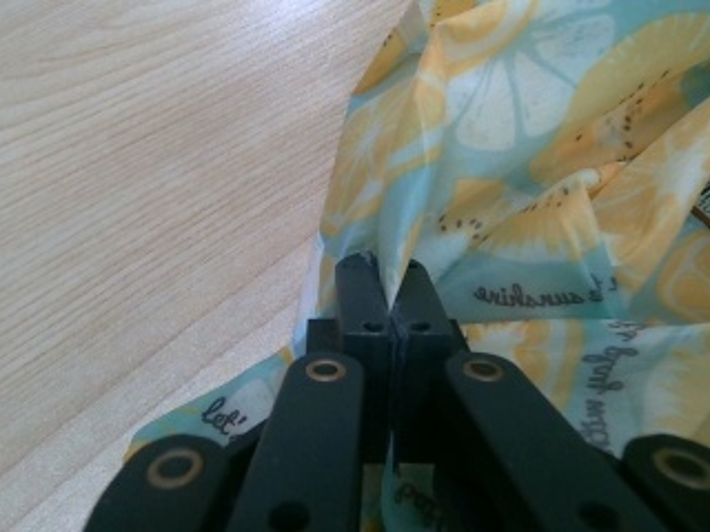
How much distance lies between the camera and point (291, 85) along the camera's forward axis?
146mm

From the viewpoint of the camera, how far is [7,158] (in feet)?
0.432

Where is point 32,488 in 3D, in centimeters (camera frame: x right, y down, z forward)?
(-7.0, 4.9, 10.0)

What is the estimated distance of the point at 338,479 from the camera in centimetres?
5.2

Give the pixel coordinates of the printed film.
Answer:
[475,222]

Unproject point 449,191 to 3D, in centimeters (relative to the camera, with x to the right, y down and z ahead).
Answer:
(2.1, -1.6, 10.8)

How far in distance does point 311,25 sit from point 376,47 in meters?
0.023

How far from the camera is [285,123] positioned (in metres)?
0.140

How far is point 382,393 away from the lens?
82mm

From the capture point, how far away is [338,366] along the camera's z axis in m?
0.074

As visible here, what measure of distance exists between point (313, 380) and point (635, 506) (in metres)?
0.041

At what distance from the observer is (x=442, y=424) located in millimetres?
78

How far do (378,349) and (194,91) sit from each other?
0.347 ft

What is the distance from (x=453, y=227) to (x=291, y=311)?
43 millimetres

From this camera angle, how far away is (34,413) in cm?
10.6

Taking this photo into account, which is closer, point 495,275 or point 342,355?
point 342,355

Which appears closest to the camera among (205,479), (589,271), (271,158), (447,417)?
(205,479)

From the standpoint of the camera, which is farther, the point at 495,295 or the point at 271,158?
the point at 271,158
